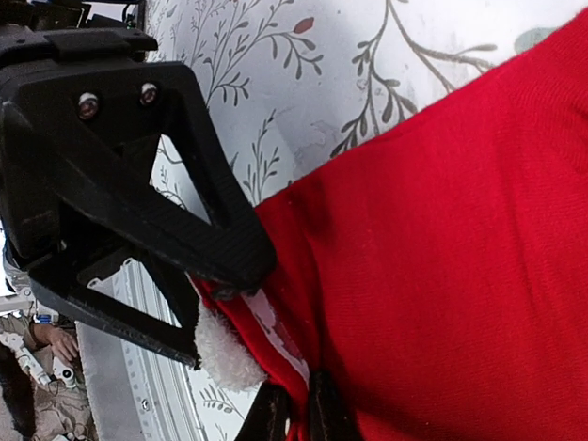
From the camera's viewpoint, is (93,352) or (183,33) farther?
(93,352)

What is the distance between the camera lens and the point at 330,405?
0.07 m

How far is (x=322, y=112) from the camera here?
106 mm

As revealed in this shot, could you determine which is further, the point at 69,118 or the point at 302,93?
the point at 302,93

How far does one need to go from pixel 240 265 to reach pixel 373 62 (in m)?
0.07

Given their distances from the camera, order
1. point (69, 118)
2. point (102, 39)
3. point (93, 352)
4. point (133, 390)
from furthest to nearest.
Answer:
point (93, 352), point (133, 390), point (102, 39), point (69, 118)

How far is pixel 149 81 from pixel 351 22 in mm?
72

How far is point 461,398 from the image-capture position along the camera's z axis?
6.0 cm

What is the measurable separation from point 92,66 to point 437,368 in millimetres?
121

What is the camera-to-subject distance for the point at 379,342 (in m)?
0.08

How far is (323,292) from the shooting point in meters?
0.09

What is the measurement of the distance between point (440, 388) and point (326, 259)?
1.89 inches

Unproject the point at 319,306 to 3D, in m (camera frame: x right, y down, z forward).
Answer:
(0.007, 0.025, 0.092)

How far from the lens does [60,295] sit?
90 mm

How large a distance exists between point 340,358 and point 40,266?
10.9 cm

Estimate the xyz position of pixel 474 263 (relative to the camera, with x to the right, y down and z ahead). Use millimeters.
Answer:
(40, 10, 63)

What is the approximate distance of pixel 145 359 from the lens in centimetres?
21.0

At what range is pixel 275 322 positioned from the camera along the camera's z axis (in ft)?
0.29

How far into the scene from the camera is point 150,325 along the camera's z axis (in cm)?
10.0

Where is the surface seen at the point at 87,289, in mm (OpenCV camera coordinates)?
(-74, 25, 97)

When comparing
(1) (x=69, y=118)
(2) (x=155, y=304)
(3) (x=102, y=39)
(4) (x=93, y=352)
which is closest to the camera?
(1) (x=69, y=118)

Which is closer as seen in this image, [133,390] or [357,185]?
[357,185]

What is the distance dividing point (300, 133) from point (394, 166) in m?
0.04
